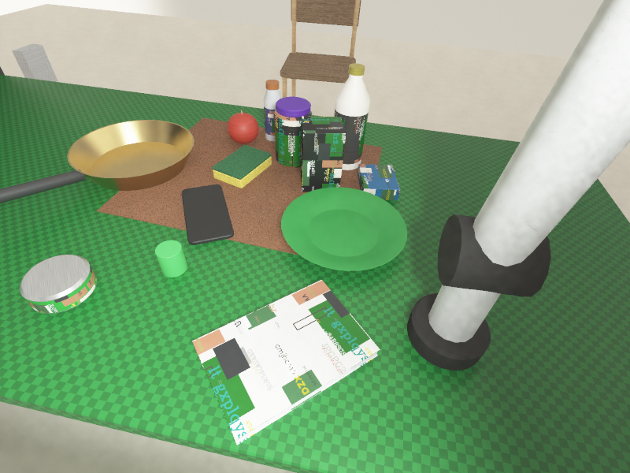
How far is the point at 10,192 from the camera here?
57.3 centimetres

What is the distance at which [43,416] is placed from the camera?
3.507 ft

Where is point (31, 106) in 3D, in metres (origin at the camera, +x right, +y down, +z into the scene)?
(-0.755, -0.348, 0.941)

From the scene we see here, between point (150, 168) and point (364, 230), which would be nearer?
point (364, 230)

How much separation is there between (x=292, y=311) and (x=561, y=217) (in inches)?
12.86

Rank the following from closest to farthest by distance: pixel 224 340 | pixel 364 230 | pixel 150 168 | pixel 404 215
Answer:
pixel 224 340, pixel 364 230, pixel 404 215, pixel 150 168

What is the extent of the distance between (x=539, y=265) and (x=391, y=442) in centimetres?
24.2

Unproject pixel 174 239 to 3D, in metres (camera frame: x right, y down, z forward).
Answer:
(-0.239, 0.005, 0.600)

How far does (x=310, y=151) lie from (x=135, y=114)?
570mm

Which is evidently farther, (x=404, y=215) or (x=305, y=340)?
(x=404, y=215)

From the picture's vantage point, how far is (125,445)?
102.4 cm

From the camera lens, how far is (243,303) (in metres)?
0.512

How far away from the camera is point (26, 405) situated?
1.350 ft

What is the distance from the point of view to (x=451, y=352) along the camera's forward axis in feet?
1.413

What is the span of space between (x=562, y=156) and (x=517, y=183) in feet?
0.132

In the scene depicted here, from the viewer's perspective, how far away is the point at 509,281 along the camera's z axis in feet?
1.134

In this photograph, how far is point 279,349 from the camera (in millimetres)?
444

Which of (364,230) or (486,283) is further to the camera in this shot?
(364,230)

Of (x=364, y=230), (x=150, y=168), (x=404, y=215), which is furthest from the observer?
(x=150, y=168)

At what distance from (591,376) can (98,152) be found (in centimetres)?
95.3

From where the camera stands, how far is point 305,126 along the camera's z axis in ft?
2.119

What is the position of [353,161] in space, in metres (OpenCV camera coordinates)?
(0.085, -0.164, 0.770)

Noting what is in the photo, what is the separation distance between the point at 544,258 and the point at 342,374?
0.837 feet
